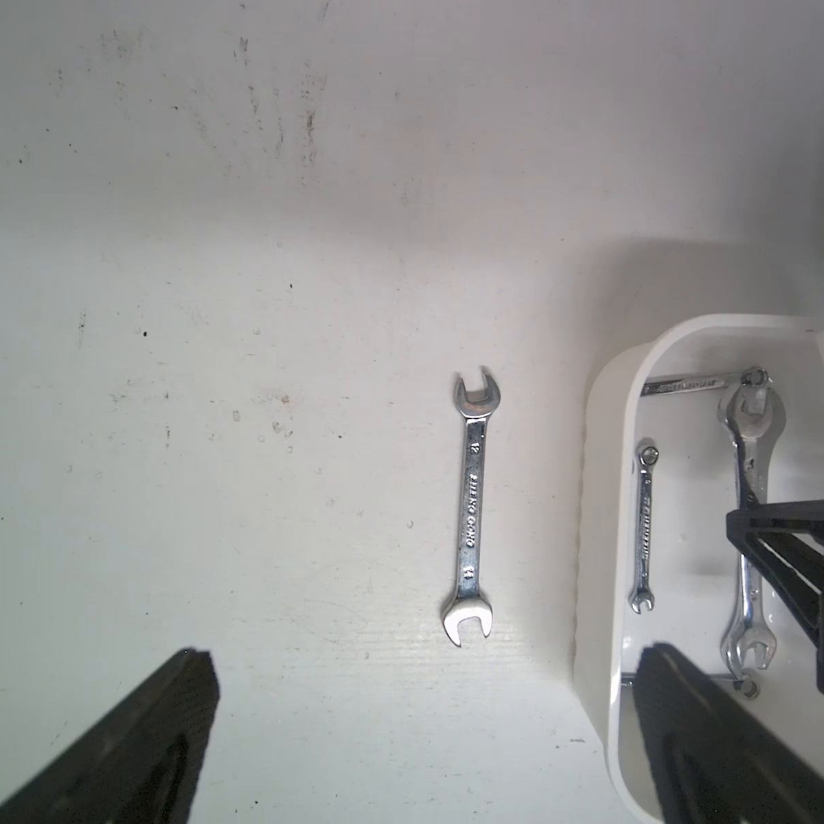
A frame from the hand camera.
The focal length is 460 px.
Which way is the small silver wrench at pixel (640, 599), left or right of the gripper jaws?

right

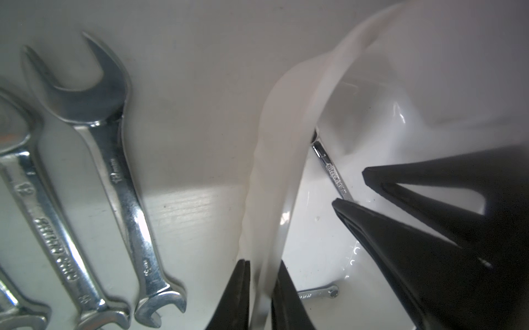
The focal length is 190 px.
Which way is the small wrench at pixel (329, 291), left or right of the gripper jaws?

right

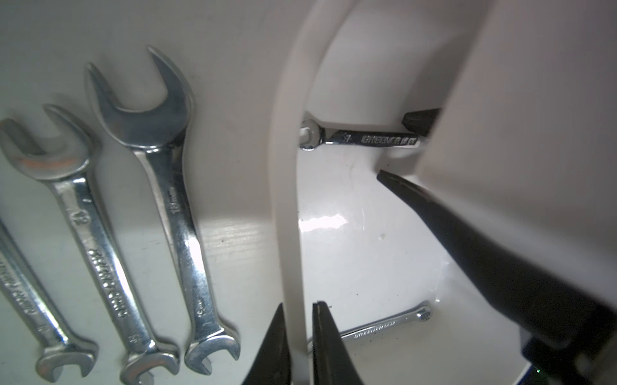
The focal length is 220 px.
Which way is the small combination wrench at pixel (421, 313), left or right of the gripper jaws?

right

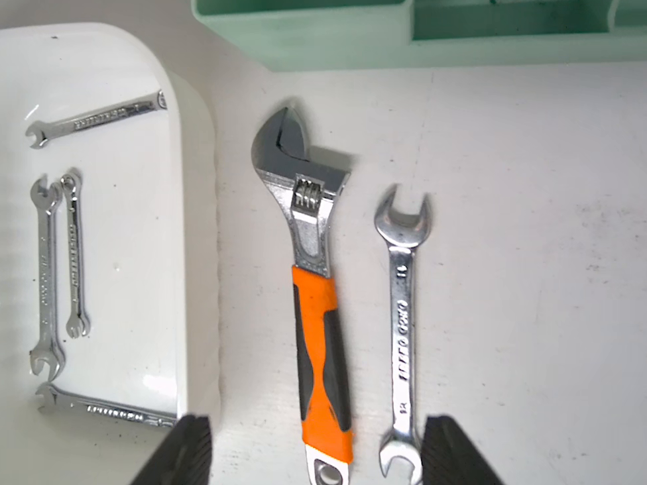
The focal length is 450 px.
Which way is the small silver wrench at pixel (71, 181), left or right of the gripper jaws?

left

